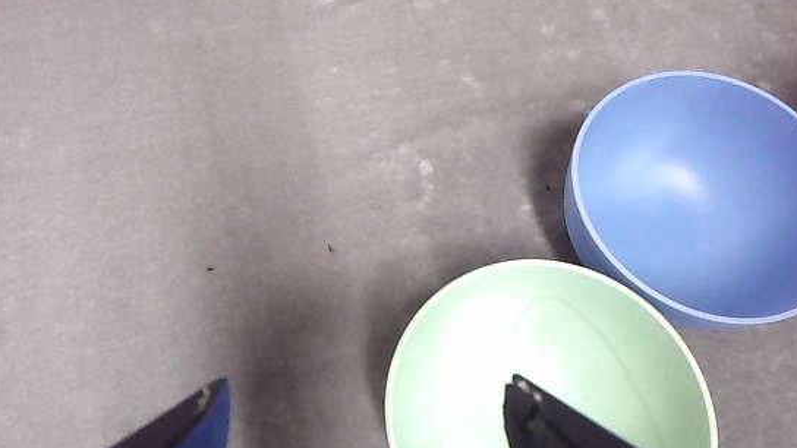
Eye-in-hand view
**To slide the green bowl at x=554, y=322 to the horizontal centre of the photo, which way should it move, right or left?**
Left

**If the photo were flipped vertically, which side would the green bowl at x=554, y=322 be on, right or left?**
Right

